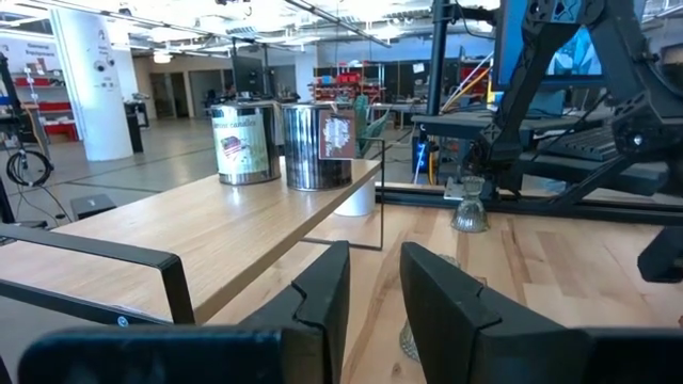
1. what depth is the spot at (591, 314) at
38.6cm
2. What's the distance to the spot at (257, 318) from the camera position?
6.1cm
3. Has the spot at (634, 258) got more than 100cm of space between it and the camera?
nope
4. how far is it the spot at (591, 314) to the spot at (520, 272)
9.8cm
